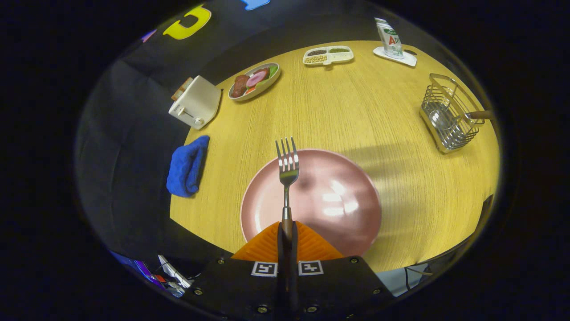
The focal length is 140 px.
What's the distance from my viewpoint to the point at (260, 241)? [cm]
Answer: Looks like 9.8 cm.
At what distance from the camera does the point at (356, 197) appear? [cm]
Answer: Estimated at 16.3 cm.
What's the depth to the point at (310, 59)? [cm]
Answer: The depth is 31.5 cm.
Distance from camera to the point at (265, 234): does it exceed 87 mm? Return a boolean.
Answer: true
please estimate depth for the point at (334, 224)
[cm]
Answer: 16.6 cm, roughly.
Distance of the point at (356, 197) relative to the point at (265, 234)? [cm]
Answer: Around 12.1 cm, point to point.
